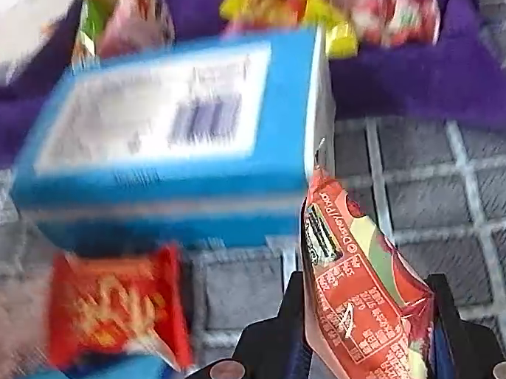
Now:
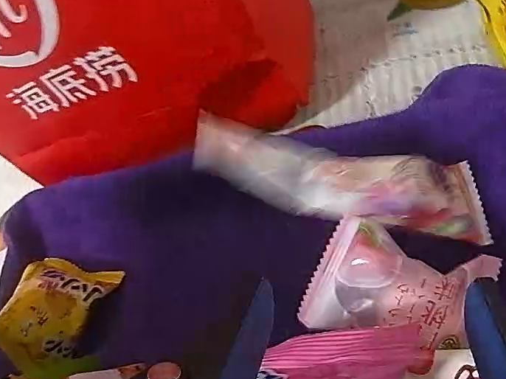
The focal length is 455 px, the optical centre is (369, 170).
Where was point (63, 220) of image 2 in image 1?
out of view
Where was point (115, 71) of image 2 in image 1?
out of view
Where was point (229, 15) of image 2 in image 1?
out of view
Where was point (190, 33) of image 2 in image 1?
out of view
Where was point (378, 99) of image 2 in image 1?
out of view
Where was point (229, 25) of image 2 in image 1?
out of view
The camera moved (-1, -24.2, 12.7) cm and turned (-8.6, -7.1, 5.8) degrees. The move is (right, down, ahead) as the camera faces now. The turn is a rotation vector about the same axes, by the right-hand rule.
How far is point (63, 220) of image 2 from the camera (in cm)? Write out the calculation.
Match in image 1: out of view, so can't triangulate
Estimated depth ≈ 23.6 cm
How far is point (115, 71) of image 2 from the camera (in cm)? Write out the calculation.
Match in image 1: out of view, so can't triangulate
Estimated depth ≈ 19.4 cm
